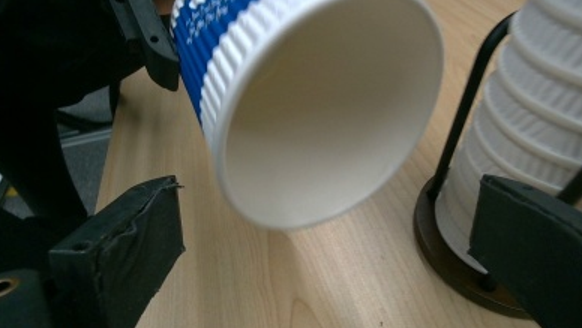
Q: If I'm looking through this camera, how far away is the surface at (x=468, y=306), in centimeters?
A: 17.9 cm
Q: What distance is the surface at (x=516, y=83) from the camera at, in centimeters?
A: 12.0 cm
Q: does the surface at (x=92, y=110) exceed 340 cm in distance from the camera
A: no
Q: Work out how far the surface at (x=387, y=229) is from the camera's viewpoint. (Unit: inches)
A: 8.5 in
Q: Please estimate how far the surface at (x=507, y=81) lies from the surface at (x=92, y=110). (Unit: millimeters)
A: 1622 mm
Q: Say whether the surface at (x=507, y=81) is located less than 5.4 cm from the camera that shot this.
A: no
